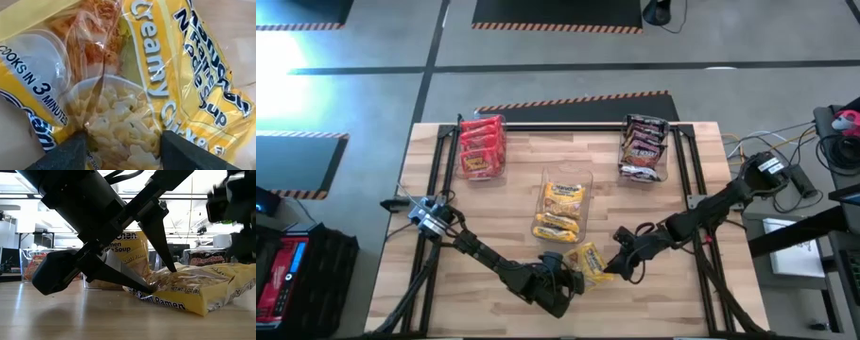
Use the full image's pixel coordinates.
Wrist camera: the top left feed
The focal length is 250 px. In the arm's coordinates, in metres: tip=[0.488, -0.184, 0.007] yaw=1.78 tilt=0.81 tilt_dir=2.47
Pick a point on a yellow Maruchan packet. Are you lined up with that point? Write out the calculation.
Yellow Maruchan packet: at (151, 90)
Where the gripper would land if lowered vertically: (123, 142)
Gap right in the picture ≈ -0.001 m
Gap up in the picture ≈ 0.022 m
Picture right, in the arm's axes = (cos(yaw), sin(yaw)) = (cos(1.78), sin(1.78)) = (-0.208, 0.978)
Picture up, in the arm's axes = (-sin(yaw), cos(yaw)) = (-0.978, -0.208)
Move = gap right * picture right + gap up * picture up = -0.001 * (-0.208, 0.978) + 0.022 * (-0.978, -0.208) = (-0.021, -0.006) m
New position = tip + move = (0.488, -0.184) + (-0.021, -0.006) = (0.467, -0.190) m
Distance to move = sqrt((-0.021)^2 + (-0.006)^2) = 0.022 m
Lined up (within 0.02 m)? 0.022 >= 0.02, so no
